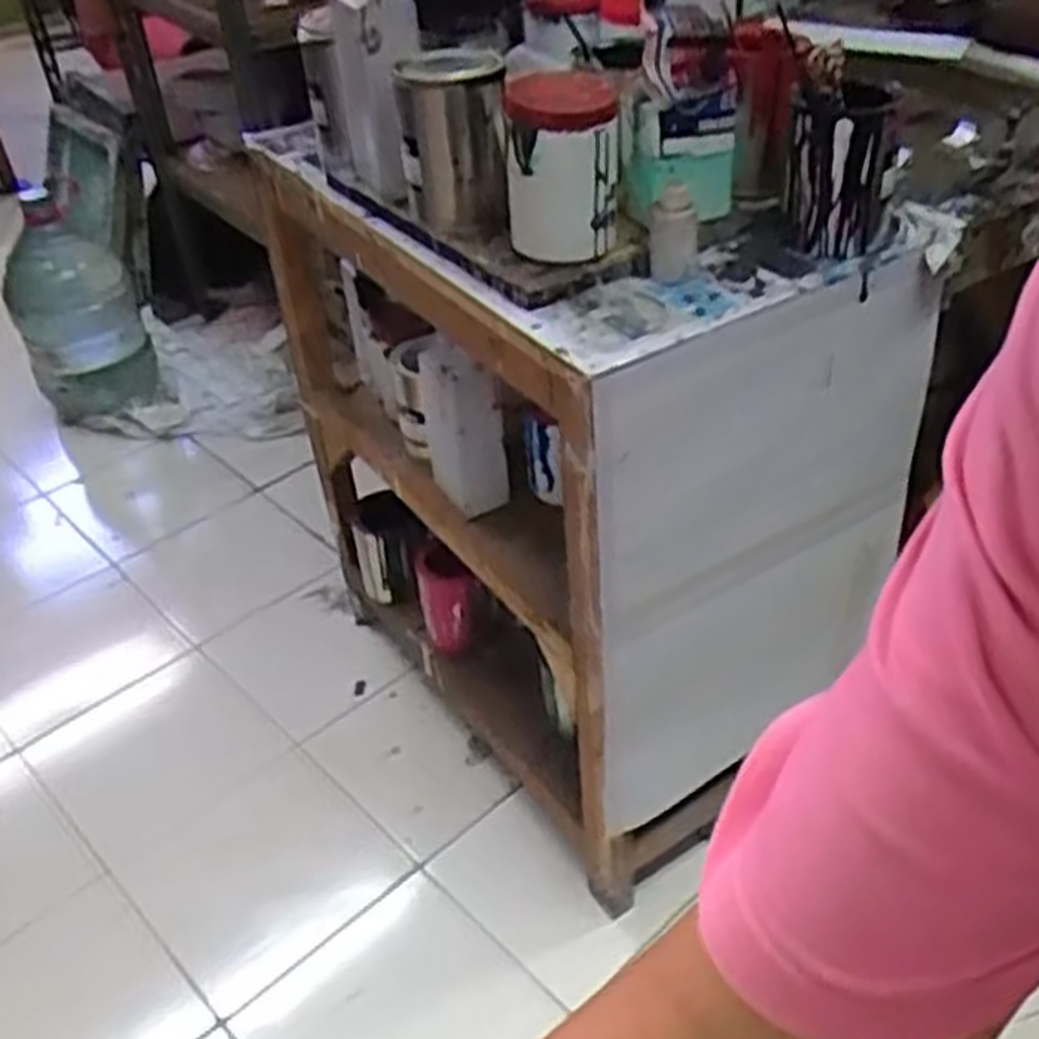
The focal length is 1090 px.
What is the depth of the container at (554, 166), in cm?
102.0
